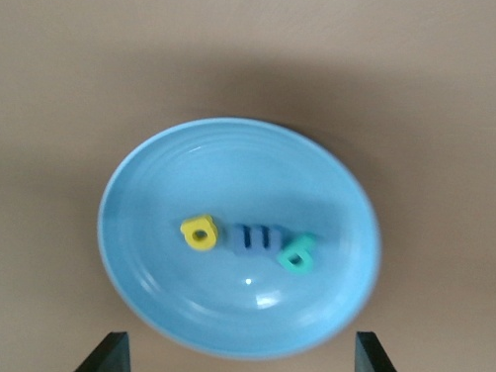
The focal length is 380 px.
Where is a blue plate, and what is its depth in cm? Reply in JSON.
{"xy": [221, 302], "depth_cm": 31.5}
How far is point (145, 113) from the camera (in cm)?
26.1
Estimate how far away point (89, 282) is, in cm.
32.6
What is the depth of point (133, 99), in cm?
25.7
